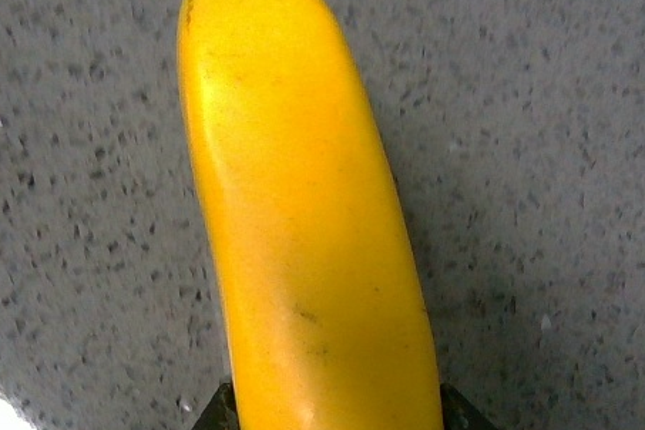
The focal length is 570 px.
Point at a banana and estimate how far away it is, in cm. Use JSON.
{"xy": [313, 292], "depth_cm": 7.9}
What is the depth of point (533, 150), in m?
0.136
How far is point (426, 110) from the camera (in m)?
0.135
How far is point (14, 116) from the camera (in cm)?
12.3
